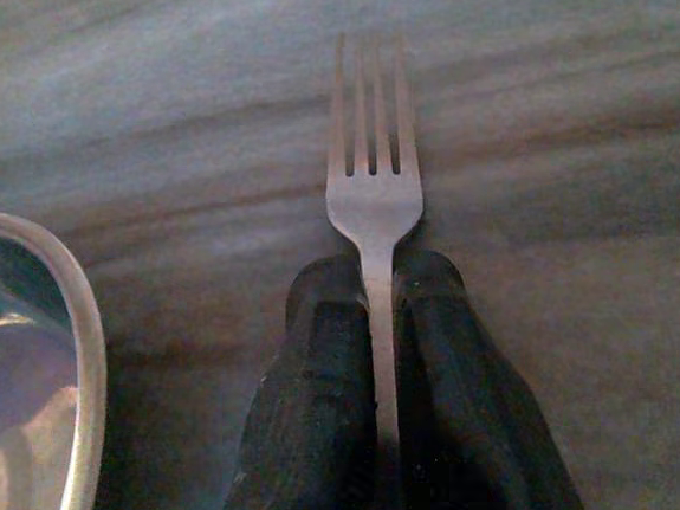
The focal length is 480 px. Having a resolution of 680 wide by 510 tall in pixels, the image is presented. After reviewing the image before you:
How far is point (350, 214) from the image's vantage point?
0.115 m

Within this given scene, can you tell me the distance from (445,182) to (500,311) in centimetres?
3.4

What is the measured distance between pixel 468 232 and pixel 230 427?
0.063 metres

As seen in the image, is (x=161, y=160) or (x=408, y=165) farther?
(x=161, y=160)

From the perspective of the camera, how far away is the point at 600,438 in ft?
0.251

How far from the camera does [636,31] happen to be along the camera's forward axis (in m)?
0.118

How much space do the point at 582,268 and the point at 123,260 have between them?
0.362 ft

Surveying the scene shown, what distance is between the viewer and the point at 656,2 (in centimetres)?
12.1

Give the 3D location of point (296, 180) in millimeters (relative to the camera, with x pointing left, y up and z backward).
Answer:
(11, 19, -123)

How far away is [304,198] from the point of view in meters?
0.119

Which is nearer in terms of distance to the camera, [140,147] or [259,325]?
[259,325]

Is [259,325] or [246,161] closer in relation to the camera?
[259,325]

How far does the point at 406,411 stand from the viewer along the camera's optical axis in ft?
0.256

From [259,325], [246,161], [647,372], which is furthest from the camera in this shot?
[246,161]

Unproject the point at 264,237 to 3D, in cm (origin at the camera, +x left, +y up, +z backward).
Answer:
(1.9, 0.4, -11.7)

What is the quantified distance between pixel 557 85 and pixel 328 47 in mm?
69

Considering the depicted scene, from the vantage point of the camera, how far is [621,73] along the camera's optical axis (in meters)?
0.113

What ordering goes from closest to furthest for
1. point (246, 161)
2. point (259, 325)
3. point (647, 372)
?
1. point (647, 372)
2. point (259, 325)
3. point (246, 161)

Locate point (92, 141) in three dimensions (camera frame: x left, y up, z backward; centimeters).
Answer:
(8.4, 3.8, -16.0)

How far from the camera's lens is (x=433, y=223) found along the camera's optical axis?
0.107 m

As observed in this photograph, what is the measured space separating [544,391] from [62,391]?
10.4 centimetres

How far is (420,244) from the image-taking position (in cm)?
10.6

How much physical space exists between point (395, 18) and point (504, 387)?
12.1 centimetres
